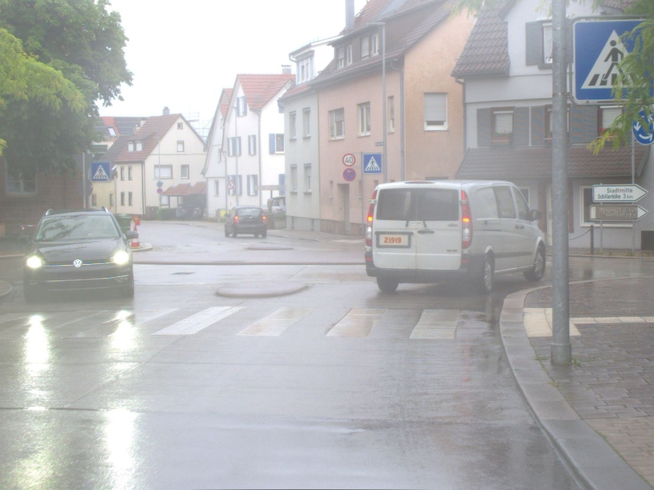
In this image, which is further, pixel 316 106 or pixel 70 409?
pixel 316 106

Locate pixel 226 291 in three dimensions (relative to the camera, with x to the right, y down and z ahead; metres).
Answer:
(-1.66, 0.76, 23.21)

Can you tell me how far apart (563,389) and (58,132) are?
32495mm

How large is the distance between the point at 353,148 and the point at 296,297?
41439mm

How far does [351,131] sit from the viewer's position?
64785 mm

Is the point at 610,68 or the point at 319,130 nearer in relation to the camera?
the point at 610,68

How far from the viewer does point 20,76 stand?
84.3 ft

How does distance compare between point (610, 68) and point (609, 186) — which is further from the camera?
point (609, 186)

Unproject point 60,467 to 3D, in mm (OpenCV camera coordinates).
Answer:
(-1574, 1307, 8251)

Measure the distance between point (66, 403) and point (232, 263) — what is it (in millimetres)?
19062

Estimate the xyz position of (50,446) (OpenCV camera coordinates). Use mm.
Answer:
(-1772, 1284, 8939)

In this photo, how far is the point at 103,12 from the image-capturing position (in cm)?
4387

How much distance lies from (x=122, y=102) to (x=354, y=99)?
17.8m

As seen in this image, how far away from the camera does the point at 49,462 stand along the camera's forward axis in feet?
27.3

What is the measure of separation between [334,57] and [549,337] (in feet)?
179

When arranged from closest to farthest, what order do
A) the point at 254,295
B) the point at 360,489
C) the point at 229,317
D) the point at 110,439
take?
the point at 360,489 → the point at 110,439 → the point at 229,317 → the point at 254,295

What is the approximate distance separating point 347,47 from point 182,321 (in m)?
52.8

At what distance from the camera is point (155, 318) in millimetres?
18451

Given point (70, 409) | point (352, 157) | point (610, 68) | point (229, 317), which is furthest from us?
point (352, 157)

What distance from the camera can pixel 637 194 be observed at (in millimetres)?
40457

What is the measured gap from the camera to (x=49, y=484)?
7.71 m

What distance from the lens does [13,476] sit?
7953 mm

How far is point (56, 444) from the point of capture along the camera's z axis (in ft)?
29.4
